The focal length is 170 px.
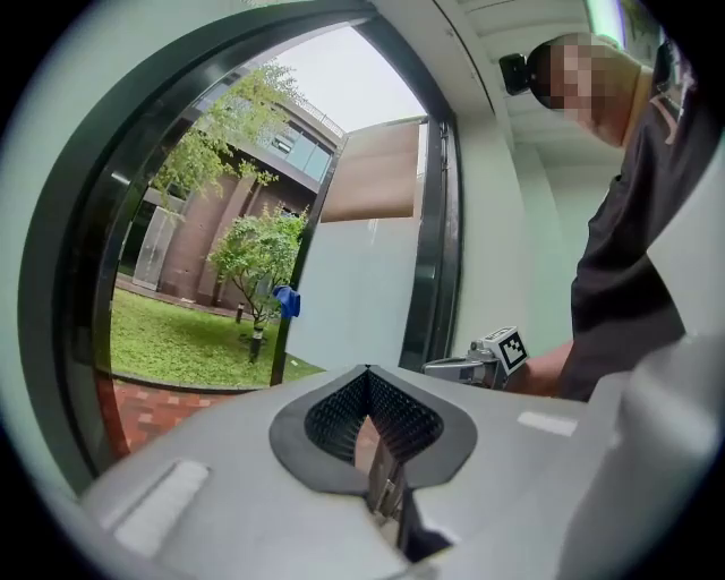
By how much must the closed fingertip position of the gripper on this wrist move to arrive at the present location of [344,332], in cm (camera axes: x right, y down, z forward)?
(-9.8, 16.4, 66.5)

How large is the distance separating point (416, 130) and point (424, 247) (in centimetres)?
86.1

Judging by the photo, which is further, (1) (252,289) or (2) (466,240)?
(1) (252,289)

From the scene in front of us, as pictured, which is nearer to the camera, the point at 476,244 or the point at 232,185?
the point at 476,244

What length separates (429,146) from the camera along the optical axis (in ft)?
2.585

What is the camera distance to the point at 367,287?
775 millimetres

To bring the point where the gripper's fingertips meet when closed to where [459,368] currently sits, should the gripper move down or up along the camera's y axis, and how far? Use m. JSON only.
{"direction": "down", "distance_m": 0.091}

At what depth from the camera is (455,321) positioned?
24.19 inches

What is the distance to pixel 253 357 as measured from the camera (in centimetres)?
205.0

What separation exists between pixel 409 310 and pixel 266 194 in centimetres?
752.7

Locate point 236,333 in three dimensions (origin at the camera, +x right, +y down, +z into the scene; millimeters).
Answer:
(-2684, 1004, 3031)

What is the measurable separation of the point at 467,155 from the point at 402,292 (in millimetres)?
871

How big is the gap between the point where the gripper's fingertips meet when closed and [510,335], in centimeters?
28.7

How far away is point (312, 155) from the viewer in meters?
6.348

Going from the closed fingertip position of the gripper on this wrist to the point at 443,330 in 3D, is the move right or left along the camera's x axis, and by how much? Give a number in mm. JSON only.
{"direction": "right", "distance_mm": 289}

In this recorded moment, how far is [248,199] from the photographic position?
5353mm

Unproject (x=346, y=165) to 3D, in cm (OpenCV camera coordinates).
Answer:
(-12.4, -81.8, 102.3)

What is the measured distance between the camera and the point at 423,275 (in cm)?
67.2

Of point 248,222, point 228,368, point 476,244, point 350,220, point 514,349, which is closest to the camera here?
point 514,349

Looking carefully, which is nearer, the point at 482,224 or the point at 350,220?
the point at 482,224

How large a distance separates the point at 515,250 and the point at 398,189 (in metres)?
0.626

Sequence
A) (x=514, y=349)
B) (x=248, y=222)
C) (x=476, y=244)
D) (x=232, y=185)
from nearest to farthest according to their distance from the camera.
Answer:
(x=514, y=349), (x=476, y=244), (x=248, y=222), (x=232, y=185)

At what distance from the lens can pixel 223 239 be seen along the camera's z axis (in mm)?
2654

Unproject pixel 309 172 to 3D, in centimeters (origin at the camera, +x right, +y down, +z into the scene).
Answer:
(-235.0, -488.8, 641.8)

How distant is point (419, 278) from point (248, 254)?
3138mm

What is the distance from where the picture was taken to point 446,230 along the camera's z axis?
2.239 ft

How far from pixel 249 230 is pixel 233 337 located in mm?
2089
